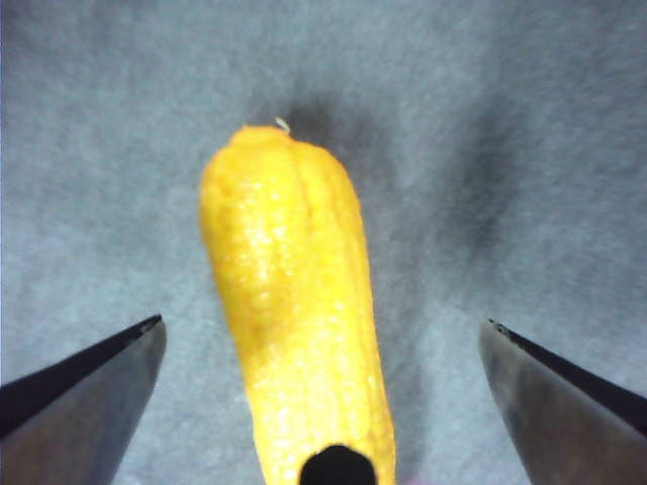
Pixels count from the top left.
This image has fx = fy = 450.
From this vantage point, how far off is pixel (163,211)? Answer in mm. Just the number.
153
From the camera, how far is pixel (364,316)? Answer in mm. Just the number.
124
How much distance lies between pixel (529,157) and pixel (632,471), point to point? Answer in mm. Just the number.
93
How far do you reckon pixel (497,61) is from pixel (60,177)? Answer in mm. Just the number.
146
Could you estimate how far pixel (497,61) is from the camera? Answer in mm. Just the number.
140
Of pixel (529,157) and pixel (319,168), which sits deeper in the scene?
pixel (529,157)
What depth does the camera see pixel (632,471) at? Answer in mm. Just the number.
78
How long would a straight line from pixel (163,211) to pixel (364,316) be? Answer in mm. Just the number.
78
